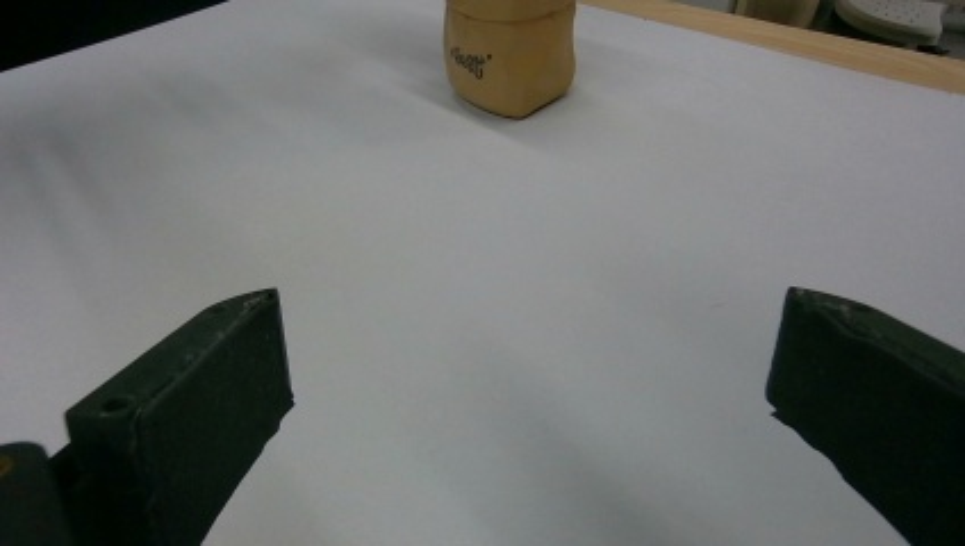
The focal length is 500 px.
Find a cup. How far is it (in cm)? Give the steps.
Pixel: (510, 58)
Edge pixels: (444, 60), (574, 60)
Size in the image = 574 - 444 = 130 px
Real size ≈ 7.9 cm
Distance = focal length * real size / size in the image = 500 * 7.9 / 130 = 30.4 cm
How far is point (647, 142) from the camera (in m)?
0.272
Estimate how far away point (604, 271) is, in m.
0.209
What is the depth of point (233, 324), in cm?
7.3
